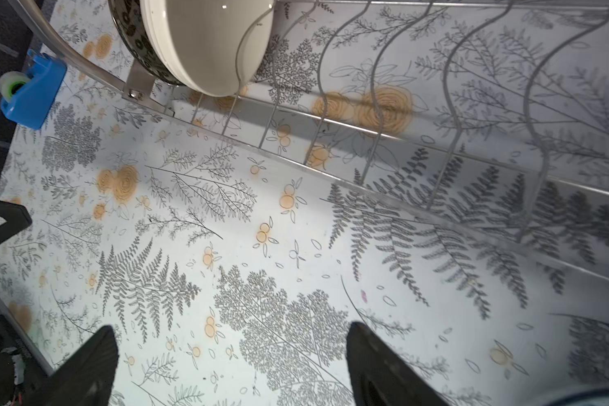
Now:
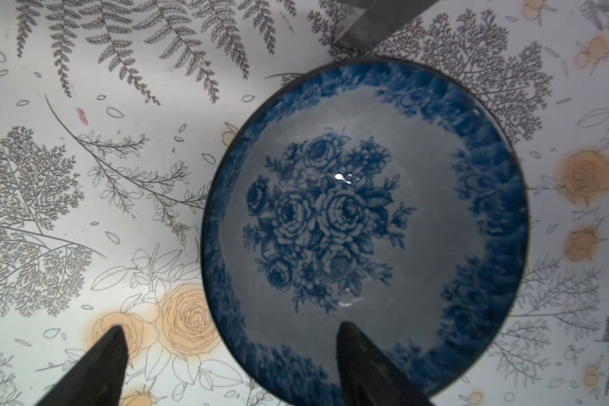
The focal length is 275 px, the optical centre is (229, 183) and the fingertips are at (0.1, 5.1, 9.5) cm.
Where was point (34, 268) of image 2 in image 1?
[310, 387]
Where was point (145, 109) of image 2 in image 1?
[414, 306]
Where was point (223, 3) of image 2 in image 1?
[502, 241]
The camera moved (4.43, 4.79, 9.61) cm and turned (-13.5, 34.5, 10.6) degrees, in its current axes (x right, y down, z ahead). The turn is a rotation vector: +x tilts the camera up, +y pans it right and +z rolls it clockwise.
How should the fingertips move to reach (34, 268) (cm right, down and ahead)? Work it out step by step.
Match in image 1: (310, 387)
Lens distortion: small
Corrected for the turn = (310, 387) rotated by (13.5, -34.5, -10.6) degrees = (166, 296)
Disparity in x = 166 - 34 = 132 px
Pixels from centre = 166 - 229 = -63 px
Depth = (focal length · move right - pixels from centre · move ahead) / disparity = (275 · 4.43 - (-63) · 9.61) / 132 = (1218.25 - (-605.43)) / 132 = 1823.68 / 132 = 13.8 cm
Right of the camera ≈ -9.8 cm
Down from the camera ≈ 4.0 cm
Offset = (right, down, depth) - fingertips = (-9.8, 4.0, 13.8) - (0.1, 5.1, 9.5) = (-9.9, -1.1, 4.3) cm
Is that point where the fingertips would close? no
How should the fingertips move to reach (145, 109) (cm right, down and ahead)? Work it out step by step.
Match in image 1: (414, 306)
Lens distortion: small, but non-square pixels can throw off triangulation
Depth by eye ≈ 13.8 cm
Right of the camera ≈ -4.2 cm
Down from the camera ≈ -3.5 cm
Offset = (right, down, depth) - fingertips = (-4.2, -3.5, 13.8) - (0.1, 5.1, 9.5) = (-4.3, -8.6, 4.3) cm
Is that point where the fingertips would close? no
